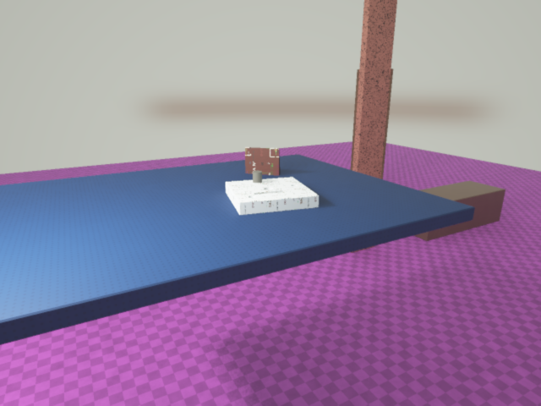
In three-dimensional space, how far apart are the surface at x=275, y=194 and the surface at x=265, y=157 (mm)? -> 276 millimeters
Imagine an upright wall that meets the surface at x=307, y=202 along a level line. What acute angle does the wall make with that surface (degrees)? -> 0 degrees
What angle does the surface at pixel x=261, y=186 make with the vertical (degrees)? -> 86 degrees
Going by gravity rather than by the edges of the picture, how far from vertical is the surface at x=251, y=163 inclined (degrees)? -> 0 degrees
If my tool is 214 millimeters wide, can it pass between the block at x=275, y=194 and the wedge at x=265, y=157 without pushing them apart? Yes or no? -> no
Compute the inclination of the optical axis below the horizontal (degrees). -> 18 degrees
